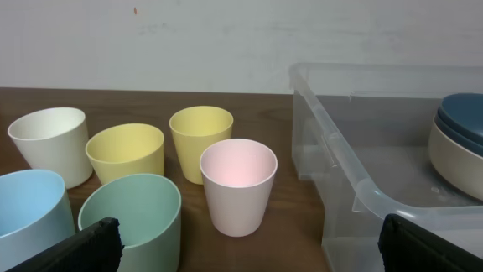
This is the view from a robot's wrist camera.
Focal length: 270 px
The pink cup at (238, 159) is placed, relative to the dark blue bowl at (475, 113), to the left in this shot.
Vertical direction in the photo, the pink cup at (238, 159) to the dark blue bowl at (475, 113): up.
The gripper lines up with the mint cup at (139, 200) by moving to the left.
